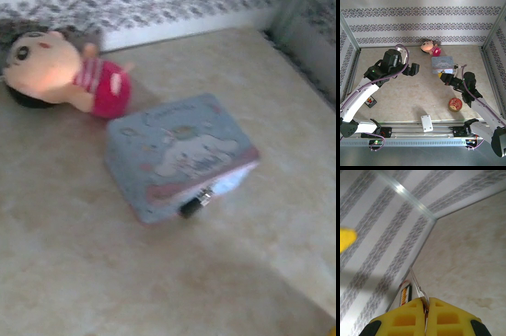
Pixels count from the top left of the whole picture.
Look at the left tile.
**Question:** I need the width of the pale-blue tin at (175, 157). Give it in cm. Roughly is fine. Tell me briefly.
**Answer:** Just about 19 cm.

